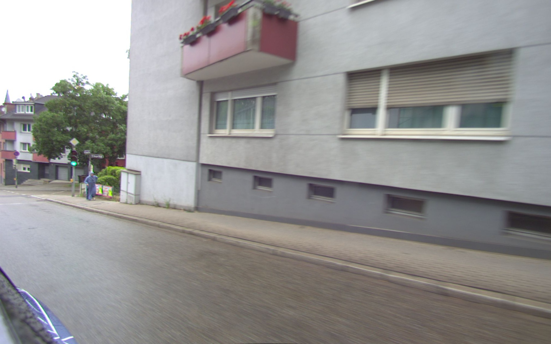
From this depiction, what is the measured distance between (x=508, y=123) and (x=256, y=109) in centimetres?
589

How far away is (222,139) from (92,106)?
28.1 metres

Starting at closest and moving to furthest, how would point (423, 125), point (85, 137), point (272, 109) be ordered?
1. point (423, 125)
2. point (272, 109)
3. point (85, 137)

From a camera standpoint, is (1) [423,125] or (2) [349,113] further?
(2) [349,113]

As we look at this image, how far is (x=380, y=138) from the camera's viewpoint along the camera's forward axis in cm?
588

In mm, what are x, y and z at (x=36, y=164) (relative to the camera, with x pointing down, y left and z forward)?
(-877, 32846, 40089)

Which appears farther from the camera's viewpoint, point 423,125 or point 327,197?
point 327,197

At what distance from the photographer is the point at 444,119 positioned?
17.8ft

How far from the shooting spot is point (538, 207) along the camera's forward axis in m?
4.34

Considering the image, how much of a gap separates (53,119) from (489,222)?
119 feet

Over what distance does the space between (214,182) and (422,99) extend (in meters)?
6.55

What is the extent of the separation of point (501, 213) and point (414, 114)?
2283mm

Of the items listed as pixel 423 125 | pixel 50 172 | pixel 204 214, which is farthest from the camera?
pixel 50 172

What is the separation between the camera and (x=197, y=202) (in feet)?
33.4

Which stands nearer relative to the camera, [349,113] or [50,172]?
[349,113]

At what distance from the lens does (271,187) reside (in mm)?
8133

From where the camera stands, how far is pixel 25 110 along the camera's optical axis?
4056cm

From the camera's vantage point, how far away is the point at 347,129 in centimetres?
651

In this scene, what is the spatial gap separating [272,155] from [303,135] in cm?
110

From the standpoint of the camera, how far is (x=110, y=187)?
15949mm

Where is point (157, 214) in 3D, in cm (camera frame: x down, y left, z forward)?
(145, 394, 988)

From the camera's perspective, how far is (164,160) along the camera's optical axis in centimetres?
1152

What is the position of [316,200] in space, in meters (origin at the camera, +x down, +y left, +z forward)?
(0.69, -1.09, 6.98)
